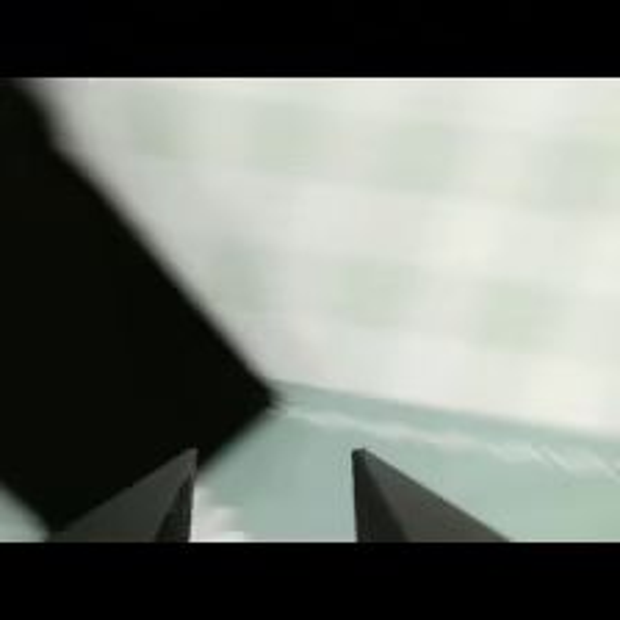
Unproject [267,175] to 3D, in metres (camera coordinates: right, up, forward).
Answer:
(-0.001, 0.102, 0.384)

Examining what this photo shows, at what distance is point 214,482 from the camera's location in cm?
41.7

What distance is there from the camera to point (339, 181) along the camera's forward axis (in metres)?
0.375

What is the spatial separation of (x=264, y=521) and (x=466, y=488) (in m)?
0.129

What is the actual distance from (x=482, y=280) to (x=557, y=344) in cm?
5.5

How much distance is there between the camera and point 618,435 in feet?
1.178

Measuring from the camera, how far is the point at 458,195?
14.21 inches

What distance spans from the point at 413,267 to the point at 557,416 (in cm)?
11.9

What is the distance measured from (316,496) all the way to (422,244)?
0.554 ft

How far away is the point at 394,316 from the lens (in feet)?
1.240

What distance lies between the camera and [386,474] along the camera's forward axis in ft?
0.565

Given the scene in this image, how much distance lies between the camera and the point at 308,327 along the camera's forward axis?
0.390m

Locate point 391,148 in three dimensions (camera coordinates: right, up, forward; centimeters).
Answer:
(7.1, 11.3, 36.5)

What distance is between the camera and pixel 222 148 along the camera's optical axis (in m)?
0.388

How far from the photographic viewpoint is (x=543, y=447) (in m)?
0.369

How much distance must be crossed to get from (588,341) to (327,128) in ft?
0.628

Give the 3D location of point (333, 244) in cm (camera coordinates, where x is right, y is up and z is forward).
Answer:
(3.9, 6.0, 38.0)

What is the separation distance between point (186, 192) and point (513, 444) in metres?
0.249
